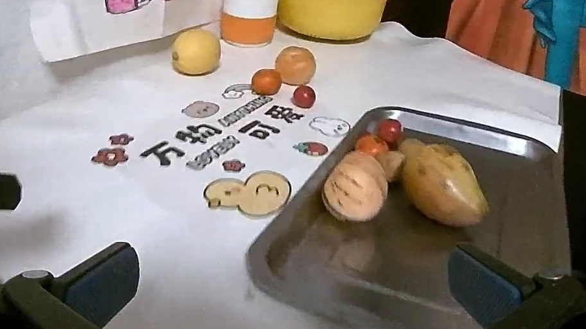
> Measure the width of the lemon at [196, 49] from the image. Roughly is fine.
My estimate is 58 mm.
> Please compare the lemon at [196, 49] and the yellow bowl at [321, 12] and say which is nearer to the camera.
It looks like the lemon is nearer.
